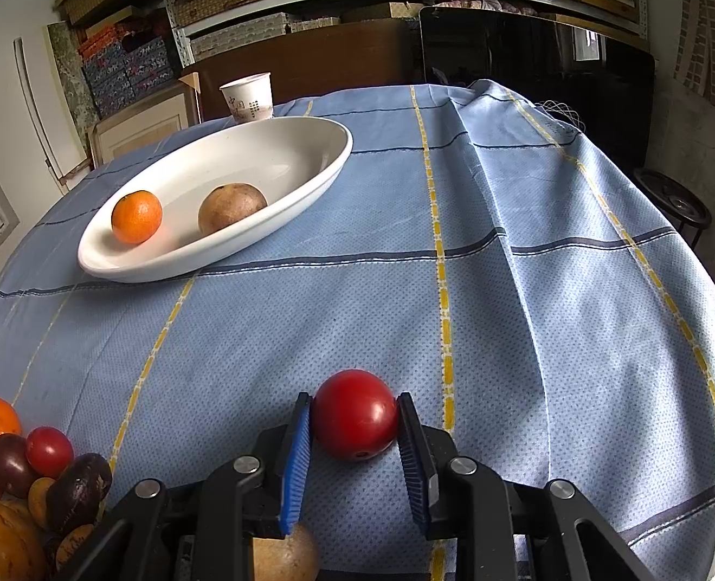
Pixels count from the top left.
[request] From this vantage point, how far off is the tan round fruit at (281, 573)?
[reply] 6.8 cm
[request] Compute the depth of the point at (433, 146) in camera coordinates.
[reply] 30.5 cm
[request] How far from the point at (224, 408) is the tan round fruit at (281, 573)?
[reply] 8.5 cm
